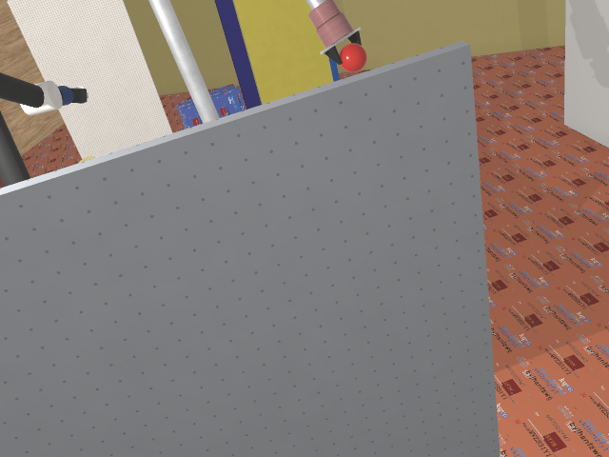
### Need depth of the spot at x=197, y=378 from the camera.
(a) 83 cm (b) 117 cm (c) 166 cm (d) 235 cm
a

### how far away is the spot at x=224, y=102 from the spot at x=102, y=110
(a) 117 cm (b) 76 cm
a

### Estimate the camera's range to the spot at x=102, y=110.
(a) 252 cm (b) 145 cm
a

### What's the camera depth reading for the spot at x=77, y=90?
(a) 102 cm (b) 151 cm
b

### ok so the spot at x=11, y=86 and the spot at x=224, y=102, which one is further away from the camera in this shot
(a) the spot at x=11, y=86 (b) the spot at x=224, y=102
b

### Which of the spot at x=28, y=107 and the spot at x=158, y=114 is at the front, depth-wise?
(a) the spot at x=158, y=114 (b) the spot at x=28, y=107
b

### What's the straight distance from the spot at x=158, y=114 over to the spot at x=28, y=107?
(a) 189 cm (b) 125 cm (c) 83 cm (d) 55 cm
b

